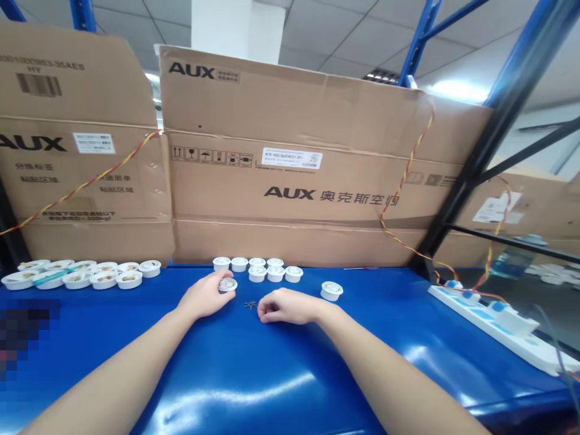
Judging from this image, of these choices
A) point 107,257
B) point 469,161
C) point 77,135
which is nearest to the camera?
point 77,135

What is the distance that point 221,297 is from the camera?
361mm

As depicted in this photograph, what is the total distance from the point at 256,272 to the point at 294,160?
383mm

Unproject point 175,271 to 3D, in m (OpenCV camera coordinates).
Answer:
(-0.320, 0.200, 0.493)

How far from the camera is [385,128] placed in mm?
484

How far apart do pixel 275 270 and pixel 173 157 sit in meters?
0.445

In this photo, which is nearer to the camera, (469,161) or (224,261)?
(224,261)

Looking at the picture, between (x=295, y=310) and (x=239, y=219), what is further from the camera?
(x=239, y=219)

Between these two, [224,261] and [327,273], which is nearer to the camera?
[224,261]

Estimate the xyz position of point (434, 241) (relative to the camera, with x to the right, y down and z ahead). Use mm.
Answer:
(456, 104, 694)

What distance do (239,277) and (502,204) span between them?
88.6 cm

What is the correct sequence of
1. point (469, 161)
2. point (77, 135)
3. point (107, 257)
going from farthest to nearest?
1. point (469, 161)
2. point (107, 257)
3. point (77, 135)

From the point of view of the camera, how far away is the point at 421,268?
713 millimetres

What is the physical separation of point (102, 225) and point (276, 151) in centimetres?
47.6

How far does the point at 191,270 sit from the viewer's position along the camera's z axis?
52.1cm

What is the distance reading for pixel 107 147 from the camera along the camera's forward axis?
1.142ft

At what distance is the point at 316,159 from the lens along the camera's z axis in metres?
0.475

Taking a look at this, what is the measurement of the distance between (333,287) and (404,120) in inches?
21.54

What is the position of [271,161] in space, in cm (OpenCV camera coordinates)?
(-4.7, -17.6, 45.4)

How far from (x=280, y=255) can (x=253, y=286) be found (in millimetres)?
151

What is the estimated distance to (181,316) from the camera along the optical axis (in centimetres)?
30.1

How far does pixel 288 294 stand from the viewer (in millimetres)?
362

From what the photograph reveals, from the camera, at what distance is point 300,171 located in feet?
1.570
